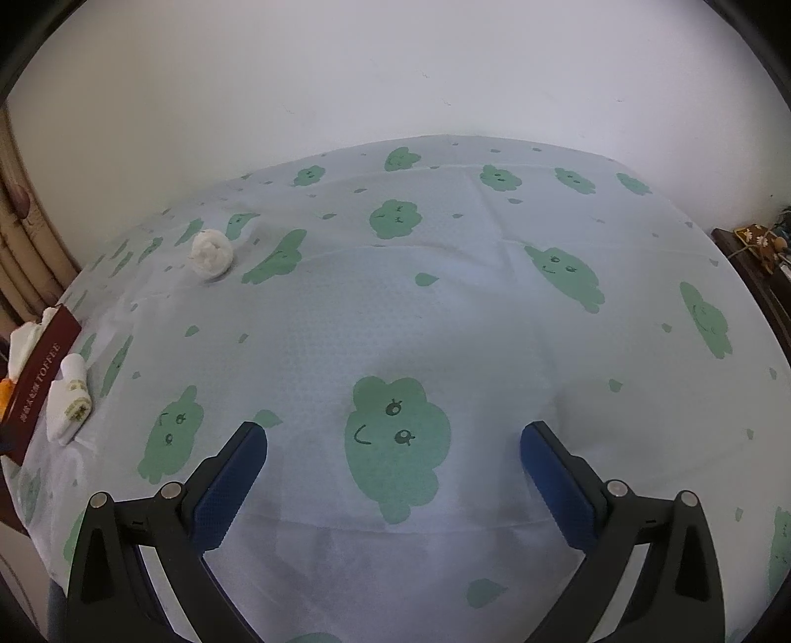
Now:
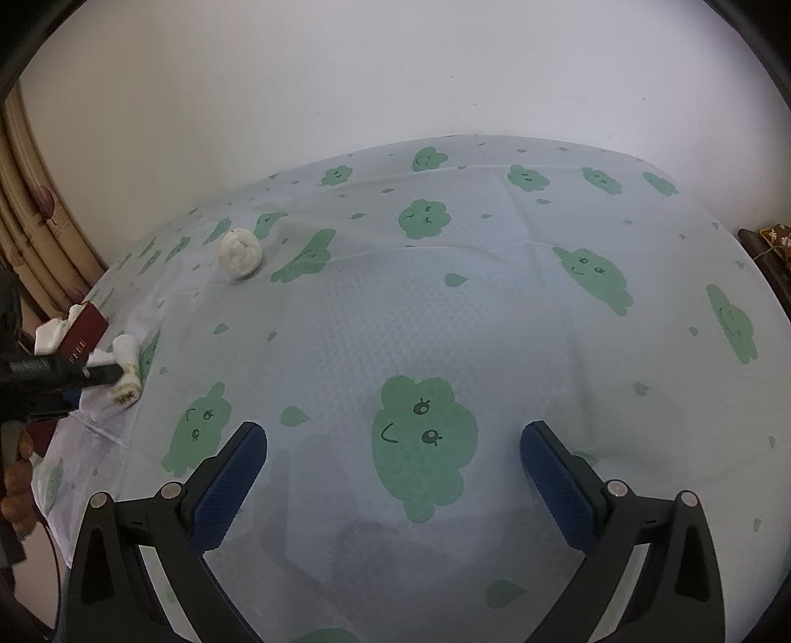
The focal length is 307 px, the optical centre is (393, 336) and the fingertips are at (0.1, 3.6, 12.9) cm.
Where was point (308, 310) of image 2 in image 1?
[279, 312]
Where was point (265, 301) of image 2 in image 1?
[236, 303]
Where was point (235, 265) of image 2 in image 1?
[206, 267]
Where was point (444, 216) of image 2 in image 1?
[415, 216]
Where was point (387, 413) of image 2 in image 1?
[359, 415]
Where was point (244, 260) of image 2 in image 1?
[215, 261]
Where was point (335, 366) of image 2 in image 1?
[304, 367]
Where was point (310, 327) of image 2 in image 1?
[280, 329]
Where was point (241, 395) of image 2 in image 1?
[213, 399]
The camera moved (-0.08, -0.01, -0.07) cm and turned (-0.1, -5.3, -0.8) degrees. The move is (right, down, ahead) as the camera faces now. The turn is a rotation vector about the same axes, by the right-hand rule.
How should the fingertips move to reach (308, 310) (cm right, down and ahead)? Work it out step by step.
Same point in image 1: (279, 312)
Lens distortion: small
Corrected for the turn = (279, 312) rotated by (0.1, 5.3, 0.8) degrees = (311, 311)
Shift in x = 311 − 308 = 3 px, too small to triangulate
Estimated depth ≈ 19.5 cm
Right of the camera = (x − centre x) × depth / focal length = (308 − 393) × 19.5 / 307 = -5.4 cm
Down from the camera = (y − centre y) × depth / focal length = (310 − 336) × 19.5 / 307 = -1.7 cm
Offset = (right, down, depth) − fingertips = (-5.4, -1.7, 19.5) − (0.1, 3.6, 12.9) = (-5.5, -5.3, 6.6) cm
Between the fingers? no
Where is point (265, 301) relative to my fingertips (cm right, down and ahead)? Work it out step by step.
Same point in image 1: (236, 303)
Lens distortion: too large to triangulate
Estimated depth ≈ 21.6 cm
Right of the camera ≈ -9.7 cm
Down from the camera ≈ -2.6 cm
Offset = (right, down, depth) − fingertips = (-9.7, -2.6, 21.6) − (0.1, 3.6, 12.9) = (-9.8, -6.2, 8.7) cm
Between the fingers? no
